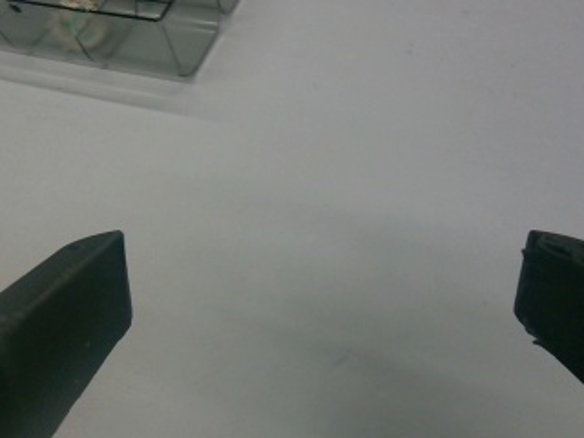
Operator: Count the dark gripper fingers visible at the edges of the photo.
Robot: Two dark gripper fingers are visible.
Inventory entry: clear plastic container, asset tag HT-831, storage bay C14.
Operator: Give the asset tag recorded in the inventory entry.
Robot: HT-831
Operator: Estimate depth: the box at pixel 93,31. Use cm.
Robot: Around 21.1 cm
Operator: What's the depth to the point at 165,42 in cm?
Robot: Around 20.2 cm
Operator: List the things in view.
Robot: A clear container with something inside it, a pale flat surface and two dark gripper fingers are in view.
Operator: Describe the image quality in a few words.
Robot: Slightly soft and grainy
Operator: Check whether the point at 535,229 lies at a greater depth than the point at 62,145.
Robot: No
